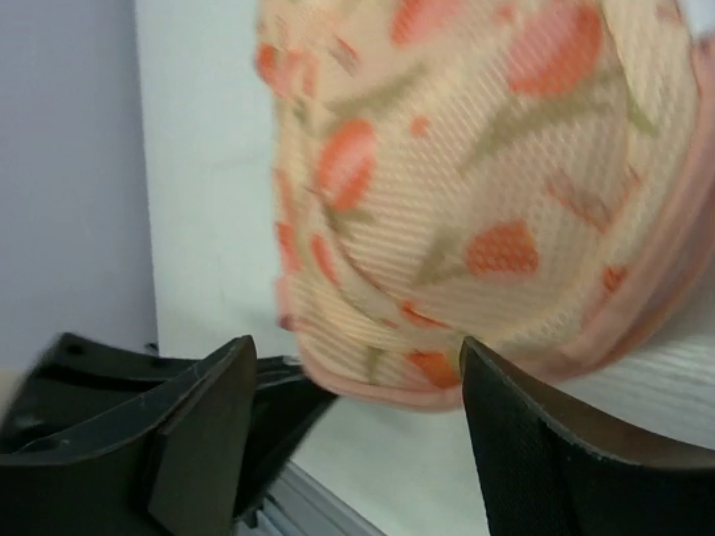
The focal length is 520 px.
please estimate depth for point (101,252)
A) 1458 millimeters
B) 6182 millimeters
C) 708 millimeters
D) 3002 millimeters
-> C
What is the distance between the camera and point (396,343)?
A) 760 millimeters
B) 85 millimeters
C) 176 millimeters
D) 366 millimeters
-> C
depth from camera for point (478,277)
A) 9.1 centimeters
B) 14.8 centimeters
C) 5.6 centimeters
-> B
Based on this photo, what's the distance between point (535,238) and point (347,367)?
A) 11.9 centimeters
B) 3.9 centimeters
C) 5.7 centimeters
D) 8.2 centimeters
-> D
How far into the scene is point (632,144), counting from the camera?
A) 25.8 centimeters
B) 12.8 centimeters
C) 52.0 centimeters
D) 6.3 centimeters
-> B
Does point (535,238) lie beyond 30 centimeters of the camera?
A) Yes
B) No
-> B
